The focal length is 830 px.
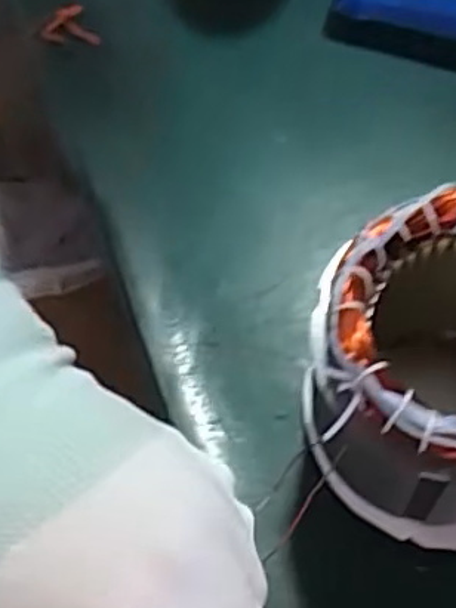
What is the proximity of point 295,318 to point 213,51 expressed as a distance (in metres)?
0.235

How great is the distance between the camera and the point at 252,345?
57.3 cm

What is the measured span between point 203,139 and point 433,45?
193 mm

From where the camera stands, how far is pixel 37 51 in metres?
0.705

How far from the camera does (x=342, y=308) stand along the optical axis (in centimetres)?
39.4

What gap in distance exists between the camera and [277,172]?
0.647 metres

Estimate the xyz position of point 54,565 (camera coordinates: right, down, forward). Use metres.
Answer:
(-0.045, 0.068, 0.214)

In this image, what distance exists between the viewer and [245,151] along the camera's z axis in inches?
25.79

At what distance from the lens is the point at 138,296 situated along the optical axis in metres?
0.615

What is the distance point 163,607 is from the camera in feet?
0.698

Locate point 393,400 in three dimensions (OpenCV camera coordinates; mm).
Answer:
(75, 43, 368)

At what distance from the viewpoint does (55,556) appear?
0.215 meters

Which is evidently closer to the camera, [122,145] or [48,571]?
[48,571]

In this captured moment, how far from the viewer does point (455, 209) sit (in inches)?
16.10

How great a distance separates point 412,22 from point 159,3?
0.651ft

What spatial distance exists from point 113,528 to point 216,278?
39.6 cm

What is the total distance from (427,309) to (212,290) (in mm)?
157

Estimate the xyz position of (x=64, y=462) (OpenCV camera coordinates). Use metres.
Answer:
(-0.045, 0.044, 0.233)

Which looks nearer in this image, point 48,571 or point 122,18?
point 48,571

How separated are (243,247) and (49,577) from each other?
0.426 metres
